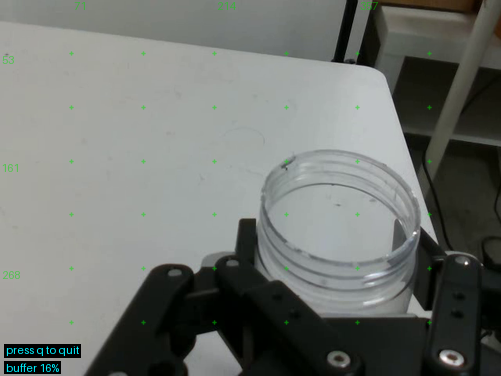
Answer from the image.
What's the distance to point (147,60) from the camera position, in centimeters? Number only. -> 64.0
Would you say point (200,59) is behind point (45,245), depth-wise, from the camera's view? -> yes
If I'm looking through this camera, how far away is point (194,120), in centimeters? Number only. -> 53.9
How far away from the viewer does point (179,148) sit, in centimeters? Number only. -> 49.7
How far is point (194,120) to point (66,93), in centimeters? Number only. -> 15.7
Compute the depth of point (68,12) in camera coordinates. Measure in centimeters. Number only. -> 106.4
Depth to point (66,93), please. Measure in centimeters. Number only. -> 55.9
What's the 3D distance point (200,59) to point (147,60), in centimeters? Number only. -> 7.1
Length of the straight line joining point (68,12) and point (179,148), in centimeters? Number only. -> 74.4
